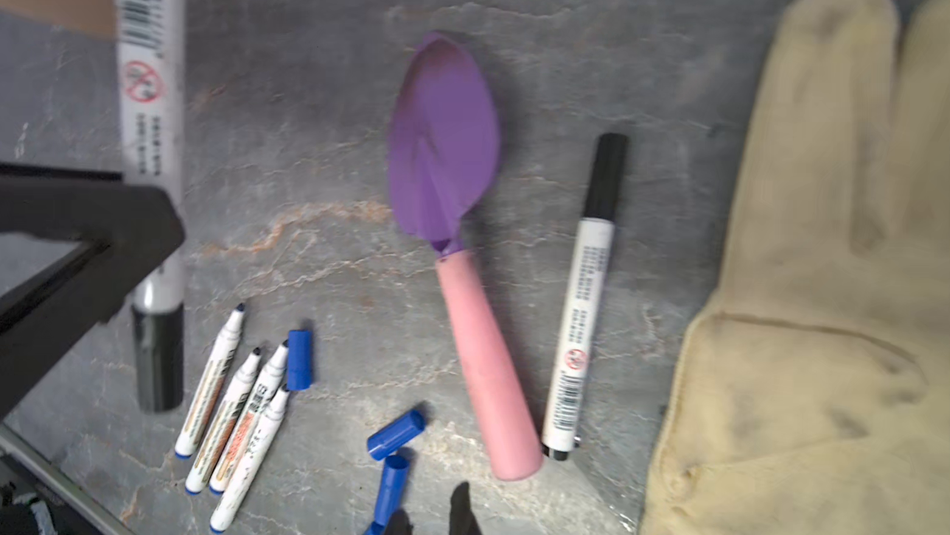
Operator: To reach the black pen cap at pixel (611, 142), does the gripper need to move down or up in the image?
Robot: up
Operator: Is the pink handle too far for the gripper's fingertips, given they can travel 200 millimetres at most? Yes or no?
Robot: No
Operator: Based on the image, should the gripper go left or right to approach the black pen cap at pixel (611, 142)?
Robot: right
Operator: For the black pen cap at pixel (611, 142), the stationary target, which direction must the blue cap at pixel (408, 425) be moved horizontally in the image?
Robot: right
